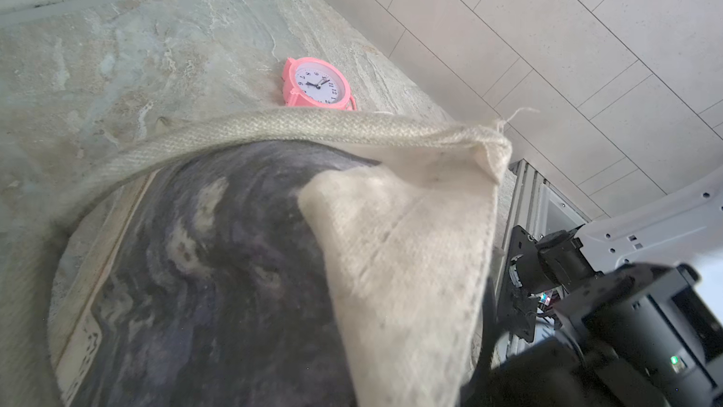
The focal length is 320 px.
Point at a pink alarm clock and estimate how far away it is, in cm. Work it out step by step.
Location: (315, 84)
Edge pixels: (283, 80), (349, 85)
Size in pixels = √((349 − 283)² + (85 − 80)²) = 66 px
Actual size ≈ 10.8 cm
Depth = focal length × actual size / size in pixels = 320 × 10.8 / 66 = 52.4 cm
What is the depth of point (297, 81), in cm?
49.3
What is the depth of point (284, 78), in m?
0.514
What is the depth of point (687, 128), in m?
0.603
